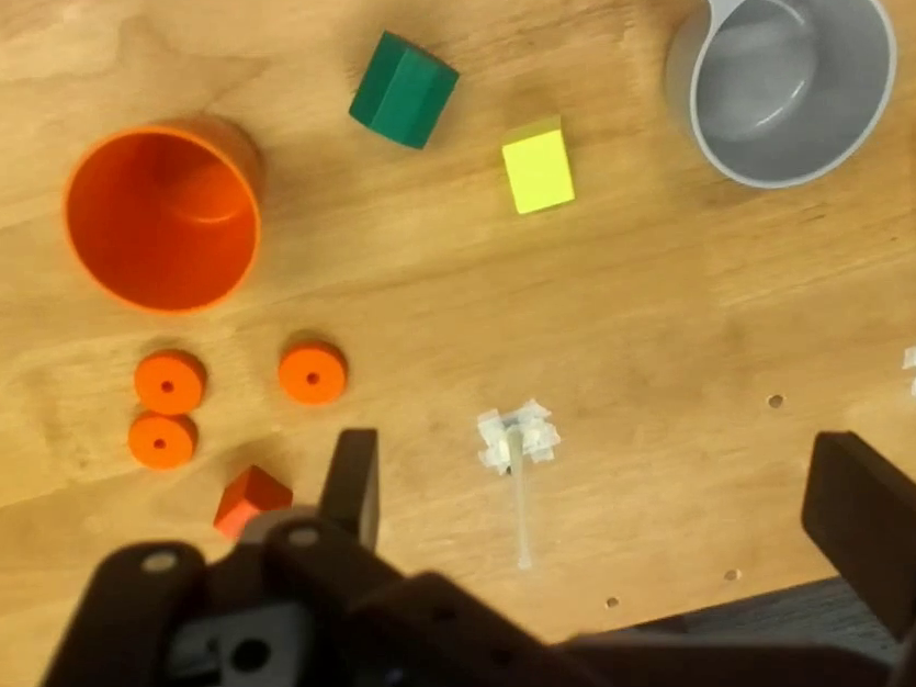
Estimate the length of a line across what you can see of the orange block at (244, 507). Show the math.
True size ≈ 4.2 cm
Edges: (218, 531), (275, 481)
Size in the image = √((275 - 218)² + (531 - 481)²) = 76 px
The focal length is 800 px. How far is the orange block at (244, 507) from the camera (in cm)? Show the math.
Depth = focal length × true size / size in the image = 800 × 4.2 / 76 = 44.2 cm
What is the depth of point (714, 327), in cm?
44.8
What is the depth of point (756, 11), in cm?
37.0
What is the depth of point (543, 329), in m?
0.443
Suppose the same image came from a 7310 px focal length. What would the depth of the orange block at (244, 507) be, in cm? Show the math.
Depth = focal length × true size / size in the image = 7310 × 4.2 / 76 = 404.0 cm
